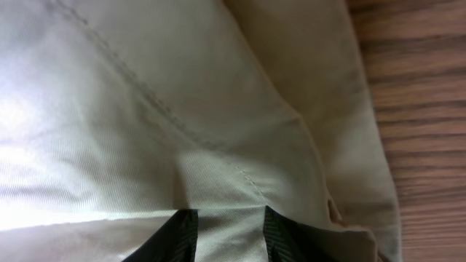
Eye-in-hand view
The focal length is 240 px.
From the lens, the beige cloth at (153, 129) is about 6.9 cm away.
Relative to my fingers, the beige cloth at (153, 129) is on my left.
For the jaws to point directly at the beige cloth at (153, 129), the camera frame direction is up.
